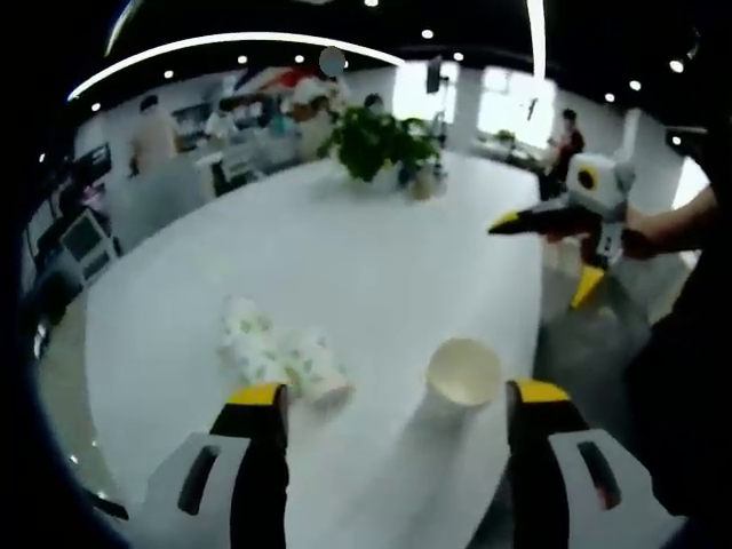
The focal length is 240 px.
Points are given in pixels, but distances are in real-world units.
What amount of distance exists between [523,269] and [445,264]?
0.192m

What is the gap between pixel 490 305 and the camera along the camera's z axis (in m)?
0.408

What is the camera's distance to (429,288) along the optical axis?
1.436ft

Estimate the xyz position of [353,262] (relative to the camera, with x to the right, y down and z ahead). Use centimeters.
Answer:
(-7.2, -3.6, 49.1)

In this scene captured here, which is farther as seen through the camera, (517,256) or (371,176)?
(371,176)

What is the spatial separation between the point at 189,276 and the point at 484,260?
69.4 cm

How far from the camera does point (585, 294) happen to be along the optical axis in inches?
6.39

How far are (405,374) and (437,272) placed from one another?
0.234 meters

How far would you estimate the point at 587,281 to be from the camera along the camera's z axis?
6.57 inches

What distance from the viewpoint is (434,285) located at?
447mm

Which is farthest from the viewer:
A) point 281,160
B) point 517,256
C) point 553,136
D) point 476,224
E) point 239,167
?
point 553,136

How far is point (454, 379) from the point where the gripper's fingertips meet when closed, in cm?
9.8

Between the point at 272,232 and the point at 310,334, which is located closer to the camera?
the point at 310,334

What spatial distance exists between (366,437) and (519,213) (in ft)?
1.090

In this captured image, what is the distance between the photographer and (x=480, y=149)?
283.6 cm

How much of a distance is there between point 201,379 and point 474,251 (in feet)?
1.960

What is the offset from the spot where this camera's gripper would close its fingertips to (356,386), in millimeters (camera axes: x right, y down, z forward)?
(-40, 84, 163)

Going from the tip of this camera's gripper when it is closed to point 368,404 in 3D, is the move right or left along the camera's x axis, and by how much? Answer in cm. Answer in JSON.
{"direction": "left", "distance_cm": 2.3}

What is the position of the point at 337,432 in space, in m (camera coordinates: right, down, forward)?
(-0.059, 0.175, 0.236)

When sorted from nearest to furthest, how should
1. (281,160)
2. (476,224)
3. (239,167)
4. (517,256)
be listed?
(517,256), (476,224), (239,167), (281,160)

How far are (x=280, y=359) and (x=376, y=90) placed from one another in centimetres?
625.7

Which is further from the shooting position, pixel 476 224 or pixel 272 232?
pixel 476 224

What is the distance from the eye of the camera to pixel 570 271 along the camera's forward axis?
1134mm

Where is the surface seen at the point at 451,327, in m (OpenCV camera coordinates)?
(0.096, 0.074, 0.368)

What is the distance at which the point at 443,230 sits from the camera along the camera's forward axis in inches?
24.39

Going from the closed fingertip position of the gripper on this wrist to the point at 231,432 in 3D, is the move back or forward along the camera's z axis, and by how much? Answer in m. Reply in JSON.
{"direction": "back", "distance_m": 0.063}

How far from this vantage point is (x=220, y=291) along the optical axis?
402 mm
